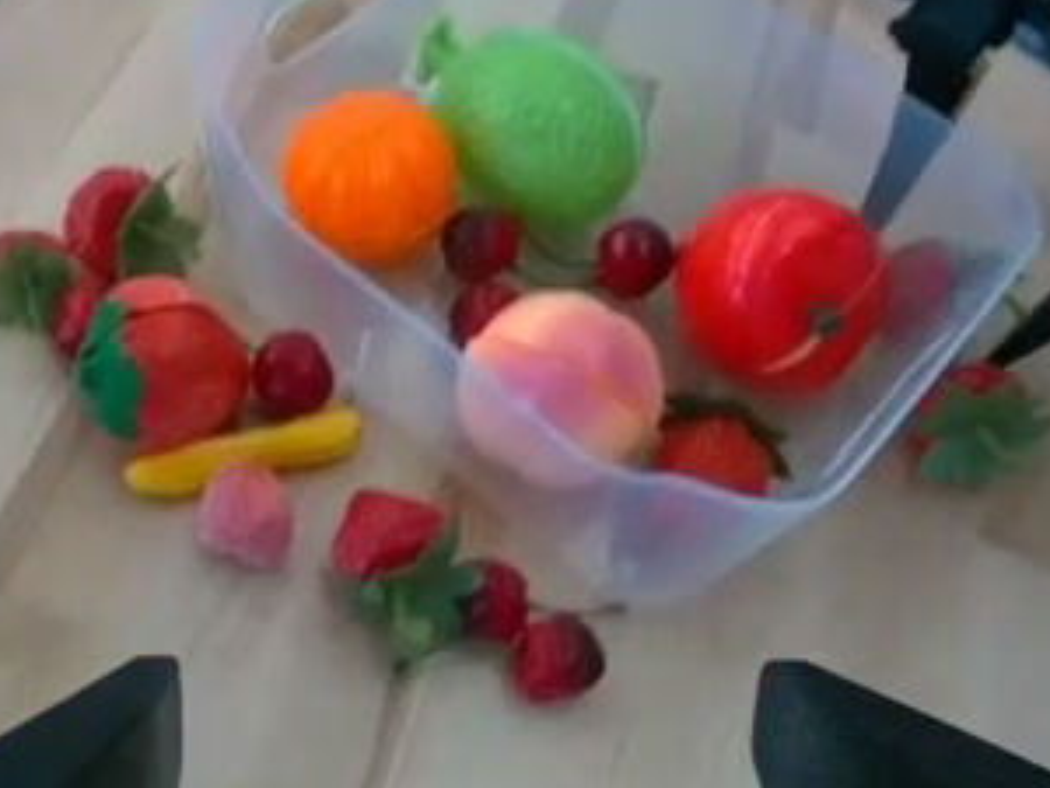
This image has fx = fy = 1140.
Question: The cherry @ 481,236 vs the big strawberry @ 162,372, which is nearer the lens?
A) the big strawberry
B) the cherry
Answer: A

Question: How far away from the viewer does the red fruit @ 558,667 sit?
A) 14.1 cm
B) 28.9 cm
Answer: B

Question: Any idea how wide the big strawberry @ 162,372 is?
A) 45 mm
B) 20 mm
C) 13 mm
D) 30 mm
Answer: A

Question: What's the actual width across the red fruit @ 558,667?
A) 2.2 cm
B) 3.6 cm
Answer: A

